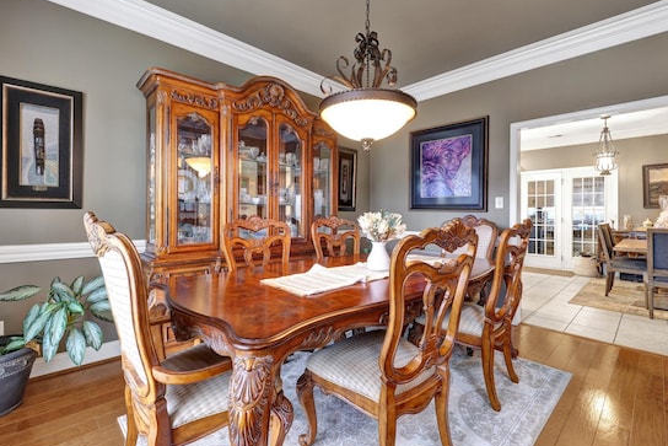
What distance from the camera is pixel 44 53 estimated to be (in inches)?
83.6

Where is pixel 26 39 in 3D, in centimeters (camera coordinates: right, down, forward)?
(-197, -117, 206)

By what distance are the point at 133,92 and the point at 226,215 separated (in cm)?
117

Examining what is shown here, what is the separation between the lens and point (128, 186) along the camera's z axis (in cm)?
248

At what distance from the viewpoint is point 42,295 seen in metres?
2.19

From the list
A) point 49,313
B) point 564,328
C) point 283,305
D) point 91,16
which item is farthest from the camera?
point 564,328

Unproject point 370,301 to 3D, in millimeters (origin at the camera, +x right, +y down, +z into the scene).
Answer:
(145, 314, 1322)

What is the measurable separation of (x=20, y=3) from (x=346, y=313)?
2798mm

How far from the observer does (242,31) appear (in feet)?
9.07

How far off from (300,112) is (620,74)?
2698 mm

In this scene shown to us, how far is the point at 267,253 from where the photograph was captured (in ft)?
7.73

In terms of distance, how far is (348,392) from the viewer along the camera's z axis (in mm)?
1326

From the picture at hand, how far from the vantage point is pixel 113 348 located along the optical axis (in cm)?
247

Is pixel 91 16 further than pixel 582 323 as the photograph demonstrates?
No

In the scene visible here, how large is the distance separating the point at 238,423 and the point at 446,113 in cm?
365

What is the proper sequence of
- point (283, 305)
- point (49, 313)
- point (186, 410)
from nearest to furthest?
1. point (186, 410)
2. point (283, 305)
3. point (49, 313)

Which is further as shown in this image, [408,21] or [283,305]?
[408,21]

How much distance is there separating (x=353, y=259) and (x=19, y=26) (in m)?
2.63

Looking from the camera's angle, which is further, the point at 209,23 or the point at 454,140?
the point at 454,140

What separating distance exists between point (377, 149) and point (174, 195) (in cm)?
278

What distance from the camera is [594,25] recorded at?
103 inches

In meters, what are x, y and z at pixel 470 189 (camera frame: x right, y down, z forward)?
(1.48, -0.36, 3.52)

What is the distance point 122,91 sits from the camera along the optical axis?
7.98 feet
